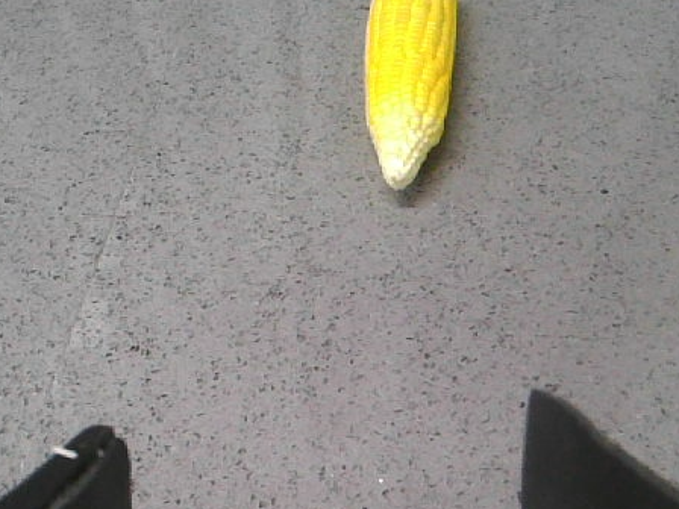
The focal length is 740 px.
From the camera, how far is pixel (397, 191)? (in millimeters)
370 millimeters
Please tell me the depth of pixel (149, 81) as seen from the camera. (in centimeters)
43.4 centimeters
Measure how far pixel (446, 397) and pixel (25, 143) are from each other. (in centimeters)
26.1 centimeters
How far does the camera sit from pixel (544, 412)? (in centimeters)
11.3 centimeters
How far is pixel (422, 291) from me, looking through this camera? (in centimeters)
32.8 centimeters
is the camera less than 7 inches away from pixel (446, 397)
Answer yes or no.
No
